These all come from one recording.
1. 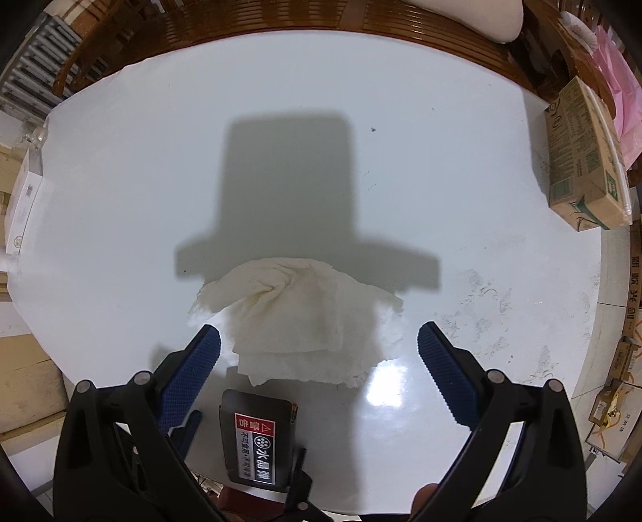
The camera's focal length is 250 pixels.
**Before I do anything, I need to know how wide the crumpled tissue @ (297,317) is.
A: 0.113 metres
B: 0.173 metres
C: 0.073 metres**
C: 0.073 metres

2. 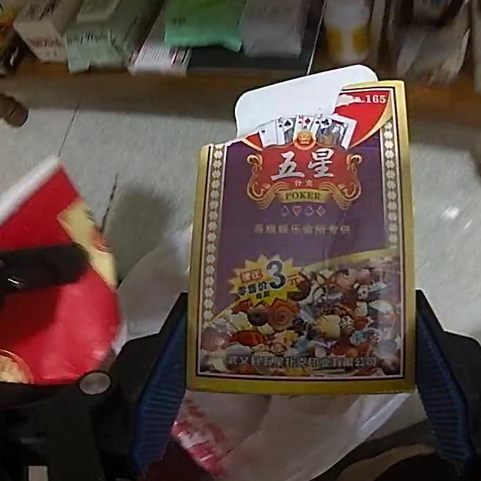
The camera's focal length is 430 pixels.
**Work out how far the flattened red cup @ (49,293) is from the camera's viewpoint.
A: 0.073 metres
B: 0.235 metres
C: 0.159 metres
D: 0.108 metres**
C: 0.159 metres

